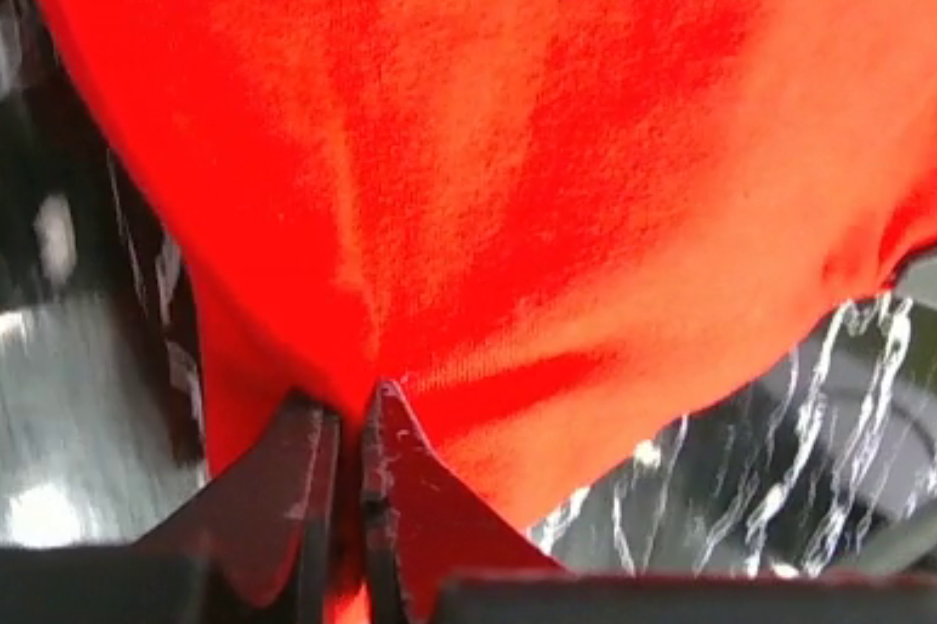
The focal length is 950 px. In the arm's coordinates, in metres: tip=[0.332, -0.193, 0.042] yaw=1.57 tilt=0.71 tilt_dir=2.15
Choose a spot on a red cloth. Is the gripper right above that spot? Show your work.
Red cloth: at (508, 49)
Going straight down, the gripper lands at: (255, 312)
Error right in the image ~ 0.043 m
Error up in the image ~ 0.045 m
Image right, in the arm's axes = (cos(yaw), sin(yaw)) = (cos(1.57), sin(1.57)) = (0.001, 1.000)
Image up, in the arm's axes = (-sin(yaw), cos(yaw)) = (-1.000, 0.001)
Move = error right * image right + error up * image up = 0.043 * (0.001, 1.000) + 0.045 * (-1.000, 0.001) = (-0.045, 0.043) m
New position = tip + move = (0.332, -0.193) + (-0.045, 0.043) = (0.287, -0.150) m
Distance to move = sqrt((-0.045)**2 + 0.043**2) = 0.062 m
Lined up (within 0.02 m)? 0.062 >= 0.02, so no
